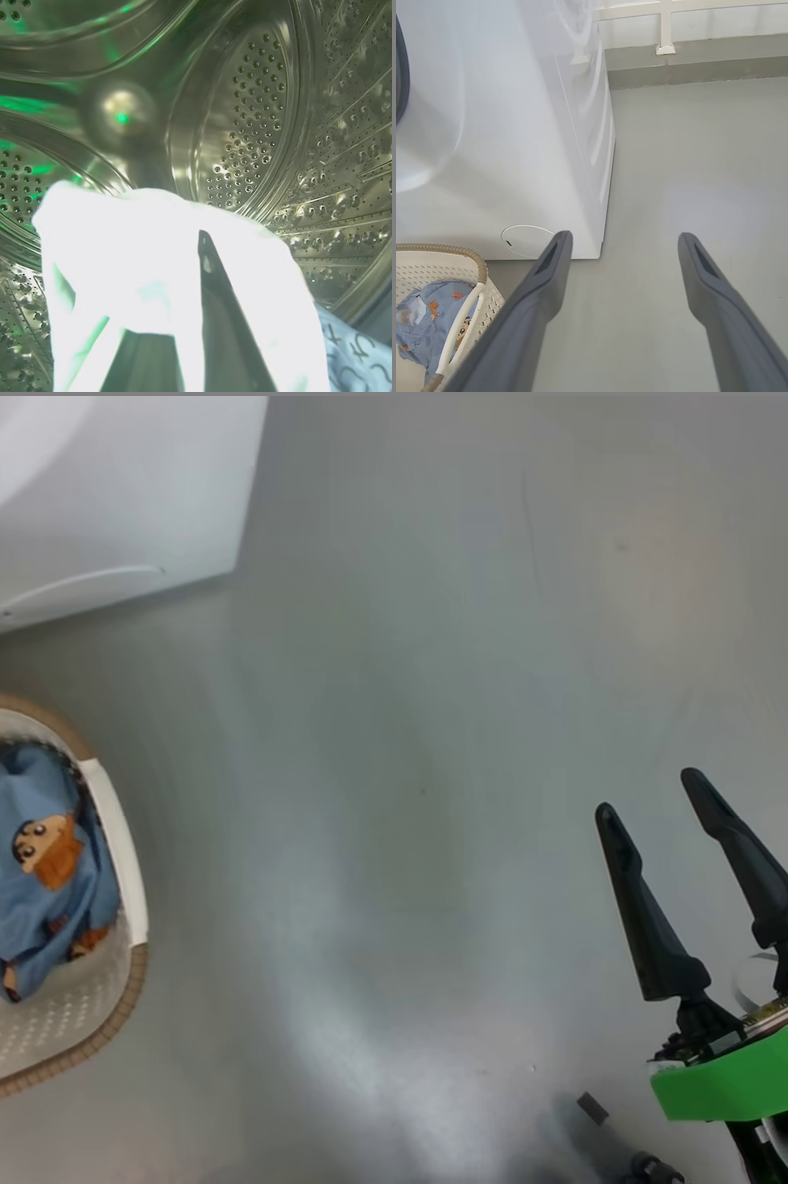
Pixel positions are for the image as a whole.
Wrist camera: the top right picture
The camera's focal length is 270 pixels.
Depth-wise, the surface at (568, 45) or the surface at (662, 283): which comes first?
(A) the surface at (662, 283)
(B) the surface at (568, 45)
(B) the surface at (568, 45)
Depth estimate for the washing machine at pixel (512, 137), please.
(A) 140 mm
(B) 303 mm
(B) 303 mm
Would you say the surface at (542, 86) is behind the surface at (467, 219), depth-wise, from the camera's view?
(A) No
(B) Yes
(A) No
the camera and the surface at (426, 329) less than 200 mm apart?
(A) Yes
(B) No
(B) No
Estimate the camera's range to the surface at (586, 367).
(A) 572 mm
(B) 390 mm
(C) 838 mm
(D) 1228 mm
(B) 390 mm
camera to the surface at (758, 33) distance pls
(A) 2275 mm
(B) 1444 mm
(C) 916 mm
(C) 916 mm
